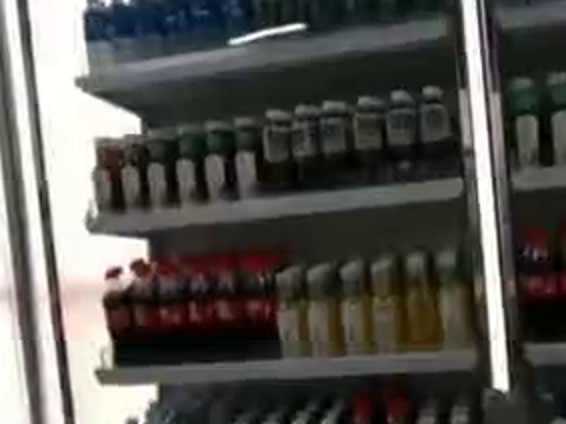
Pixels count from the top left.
What's the z-distance of pixel (455,155) from the camera? Reply in plain English.

The depth is 142 cm.

Pick the farther one: pixel (203,145) or pixel (437,295). Reply in plain English.

Pixel (203,145) is further away.

140 cm — is pixel (97,341) closer than that to the camera? (yes/no)

No.

Pixel (319,135) from pixel (429,277), distance? Reply in plain English.

Roughly 40 cm in a straight line.

How much farther away does pixel (137,11) sit than pixel (429,277)? Reply in plain English.

By about 28 cm.

Depth reading at pixel (319,135)? Reply in plain English.

It's 150 cm away.

How far would I have to move to get from pixel (455,155) to pixel (97,341) in a straight line? Reply in plain English.

Somewhere around 146 cm.

